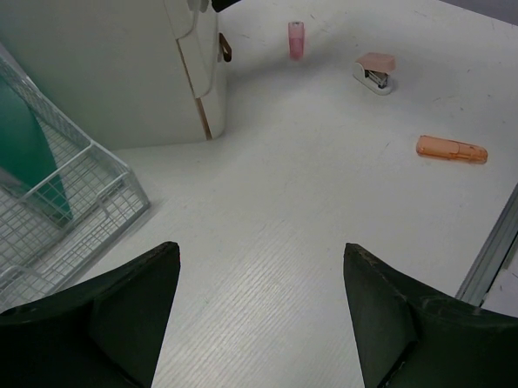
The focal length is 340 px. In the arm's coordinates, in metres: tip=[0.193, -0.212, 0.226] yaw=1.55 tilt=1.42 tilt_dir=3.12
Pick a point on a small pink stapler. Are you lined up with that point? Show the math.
Small pink stapler: at (372, 69)
Spot straight below the gripper: (273, 342)
Error right in the image ≈ 0.141 m
Error up in the image ≈ 0.361 m
Image right, in the arm's axes = (cos(yaw), sin(yaw)) = (cos(1.55), sin(1.55)) = (0.021, 1.000)
Image up, in the arm's axes = (-sin(yaw), cos(yaw)) = (-1.000, 0.021)
Move = error right · image right + error up · image up = 0.141 · (0.021, 1.000) + 0.361 · (-1.000, 0.021) = (-0.358, 0.149) m
Goal = tip + move = (0.193, -0.212) + (-0.358, 0.149) = (-0.165, -0.063) m
Length of the move = √((-0.358)² + 0.149²) = 0.388 m
Lined up (within 0.02 m)? 0.388 ≥ 0.02, so no
